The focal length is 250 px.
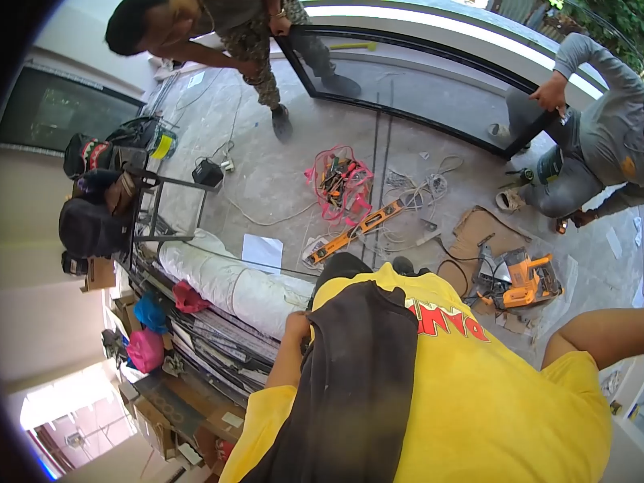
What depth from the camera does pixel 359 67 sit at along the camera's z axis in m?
1.243

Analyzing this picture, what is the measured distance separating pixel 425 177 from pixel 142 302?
216.7 cm

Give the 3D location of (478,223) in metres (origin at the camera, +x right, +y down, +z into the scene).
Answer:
(0.794, -0.097, 1.082)

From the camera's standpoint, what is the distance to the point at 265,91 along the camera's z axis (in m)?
1.145

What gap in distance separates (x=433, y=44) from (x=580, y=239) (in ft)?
4.344

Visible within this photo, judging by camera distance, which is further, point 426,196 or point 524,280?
point 426,196

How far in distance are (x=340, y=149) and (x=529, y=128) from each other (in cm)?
95.7

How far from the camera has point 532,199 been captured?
0.797m

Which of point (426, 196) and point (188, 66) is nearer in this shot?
point (426, 196)

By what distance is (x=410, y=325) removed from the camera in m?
0.232

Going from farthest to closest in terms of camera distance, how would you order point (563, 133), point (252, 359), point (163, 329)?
1. point (163, 329)
2. point (252, 359)
3. point (563, 133)

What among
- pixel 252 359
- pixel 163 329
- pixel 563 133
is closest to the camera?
pixel 563 133

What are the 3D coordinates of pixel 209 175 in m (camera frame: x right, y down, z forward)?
(-0.770, -0.440, 1.517)

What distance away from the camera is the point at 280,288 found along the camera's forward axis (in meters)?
1.226

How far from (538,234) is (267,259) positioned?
157.0cm

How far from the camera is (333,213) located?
49.87 inches

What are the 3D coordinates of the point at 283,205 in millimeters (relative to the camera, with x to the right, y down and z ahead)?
(-227, -208, 1436)

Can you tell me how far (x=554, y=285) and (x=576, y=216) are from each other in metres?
0.526

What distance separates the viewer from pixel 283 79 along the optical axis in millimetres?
1514

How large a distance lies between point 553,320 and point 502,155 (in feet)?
3.342

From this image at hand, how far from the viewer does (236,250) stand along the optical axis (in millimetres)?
1557

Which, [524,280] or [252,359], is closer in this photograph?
[524,280]

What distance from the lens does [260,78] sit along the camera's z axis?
3.412ft
